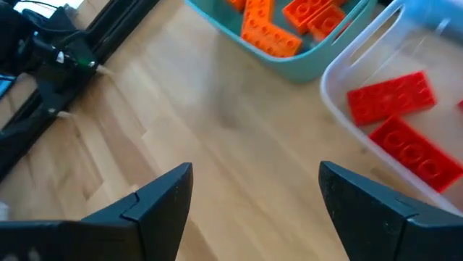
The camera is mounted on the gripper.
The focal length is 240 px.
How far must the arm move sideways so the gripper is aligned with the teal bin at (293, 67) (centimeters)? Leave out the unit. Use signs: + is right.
3.9
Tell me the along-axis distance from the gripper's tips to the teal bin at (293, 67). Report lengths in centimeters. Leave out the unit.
11.8
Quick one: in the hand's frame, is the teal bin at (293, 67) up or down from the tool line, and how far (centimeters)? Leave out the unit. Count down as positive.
-3.6
